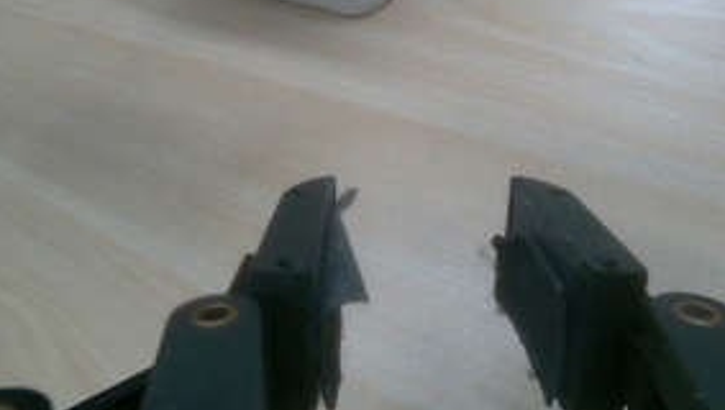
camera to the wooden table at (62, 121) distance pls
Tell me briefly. From where the picture was taken, the wooden table at (62, 121) is about 9.3 inches away.
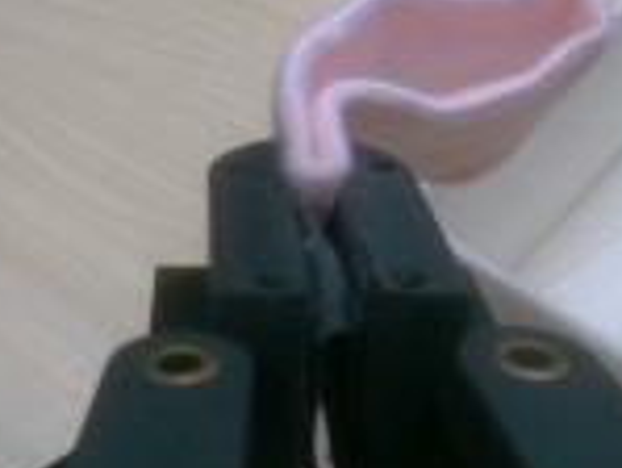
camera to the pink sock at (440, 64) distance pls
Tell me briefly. From where the picture was taken, the pink sock at (440, 64) is about 5.8 inches away.
